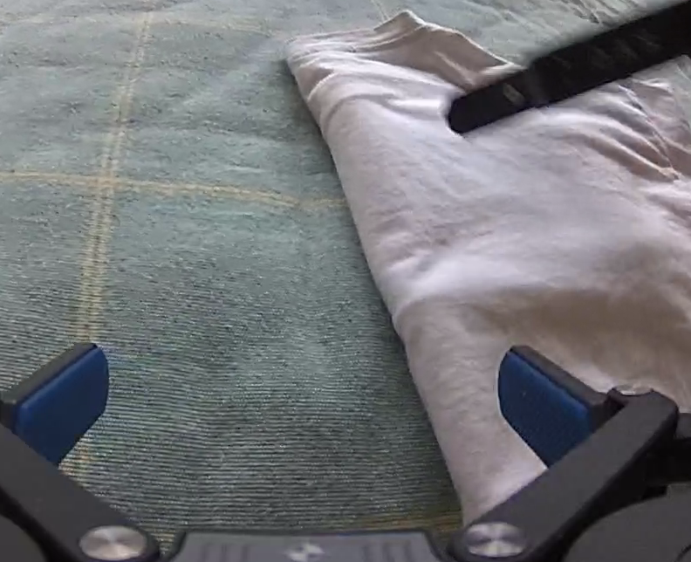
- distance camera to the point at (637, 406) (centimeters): 9.5
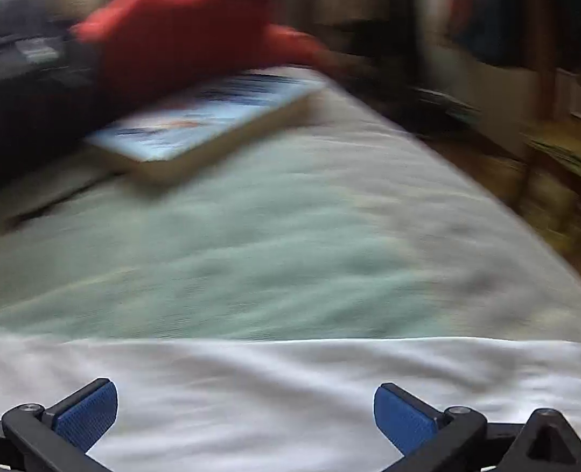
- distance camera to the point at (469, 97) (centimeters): 152.6
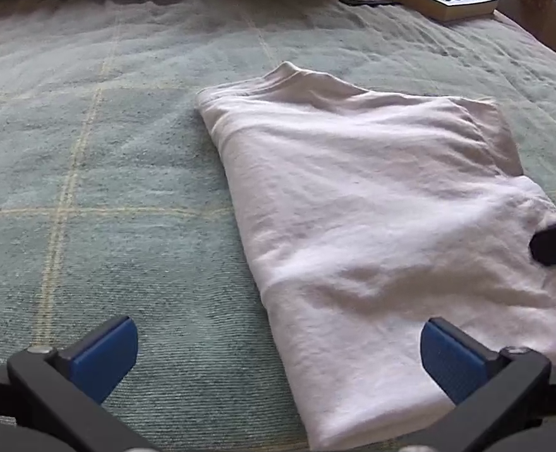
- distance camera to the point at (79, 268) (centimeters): 22.8
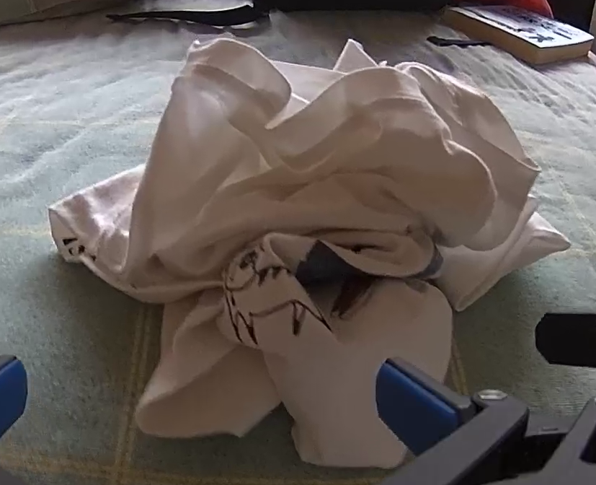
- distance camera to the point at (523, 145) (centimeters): 46.8
